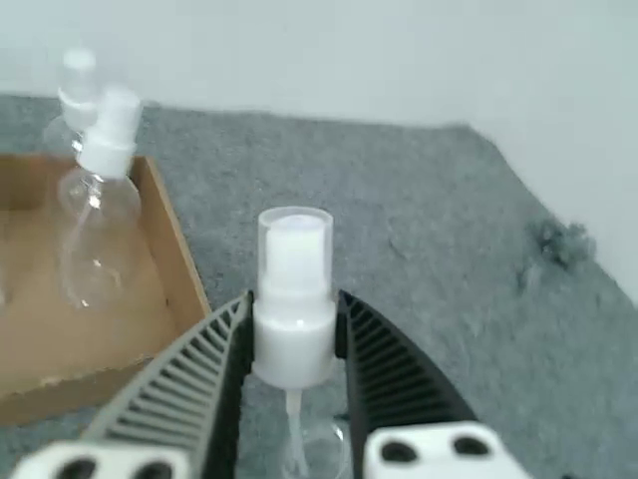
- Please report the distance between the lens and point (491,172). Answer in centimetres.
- ~64.1 cm
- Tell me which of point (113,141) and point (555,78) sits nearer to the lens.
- point (113,141)
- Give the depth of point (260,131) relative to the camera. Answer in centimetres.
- ~51.5 cm
